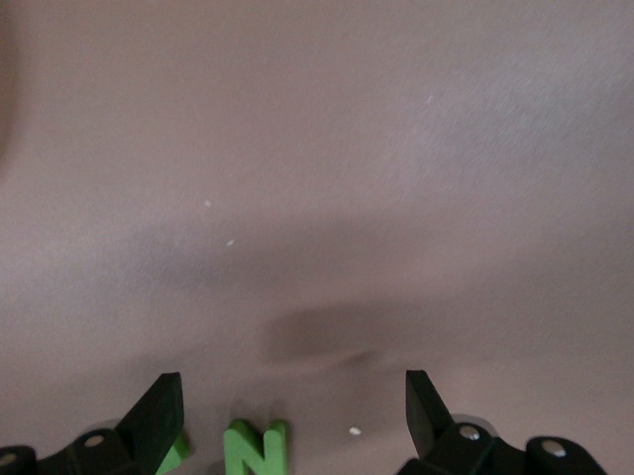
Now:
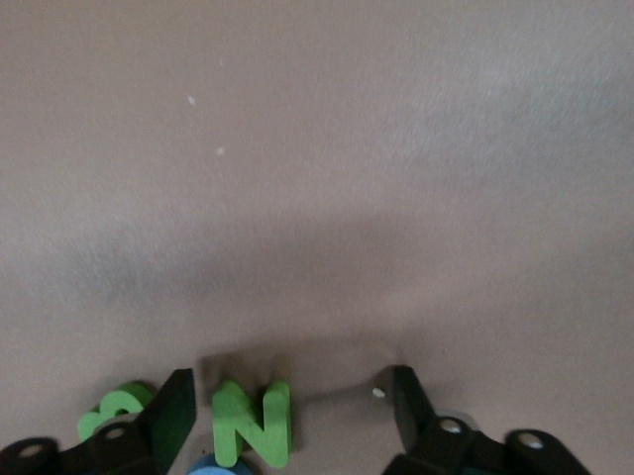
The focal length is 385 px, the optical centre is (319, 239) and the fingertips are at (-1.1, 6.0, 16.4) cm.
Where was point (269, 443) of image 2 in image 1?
[269, 470]
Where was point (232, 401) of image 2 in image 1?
[239, 437]
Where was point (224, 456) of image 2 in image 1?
out of view
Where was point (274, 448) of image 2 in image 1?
[273, 473]
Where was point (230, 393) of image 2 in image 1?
[237, 430]
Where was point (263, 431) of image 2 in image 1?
[263, 460]
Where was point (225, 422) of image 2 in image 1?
[234, 453]
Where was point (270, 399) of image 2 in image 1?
[269, 436]
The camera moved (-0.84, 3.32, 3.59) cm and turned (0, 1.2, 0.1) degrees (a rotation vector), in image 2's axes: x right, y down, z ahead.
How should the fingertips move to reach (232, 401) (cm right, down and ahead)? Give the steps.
Same point in image 1: (239, 437)
Lens distortion: small
With the camera's turn undone = (239, 437) rotated by (0, -1.2, -0.1) degrees = (231, 438)
Shift in y = 438 - 401 = 37 px
Pixels from centre = 438 - 239 = 199 px
Depth = (focal length · move down - pixels from centre · move ahead) / shift = (385 · 3.32 - 199 · 3.59) / 37 = (1278.2 - 714.41) / 37 = 563.79 / 37 = 15.2 cm
Right of the camera = (x - centre x) · depth / focal length = (232 - 319) · 15.2 / 385 = -3.4 cm
Down from the camera = (y - centre y) · depth / focal length = (401 - 239) · 15.2 / 385 = 6.4 cm
From the fingertips = (right, down, depth) - fingertips = (-3.4, 6.4, 15.2) - (-1.1, 6.0, 16.4) = (-2.3, 0.4, -1.2) cm
Between the fingers? maybe
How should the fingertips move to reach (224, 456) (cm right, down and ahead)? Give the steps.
Same point in image 1: out of view, so can't triangulate
Estimated depth ≈ 15.0 cm
Right of the camera = (x - centre x) · depth / focal length = (224 - 319) · 15.0 / 385 = -3.7 cm
Down from the camera = (y - centre y) · depth / focal length = (456 - 239) · 15.0 / 385 = 8.5 cm
From the fingertips = (right, down, depth) - fingertips = (-3.7, 8.5, 15.0) - (-1.1, 6.0, 16.4) = (-2.6, 2.5, -1.4) cm
Between the fingers? no
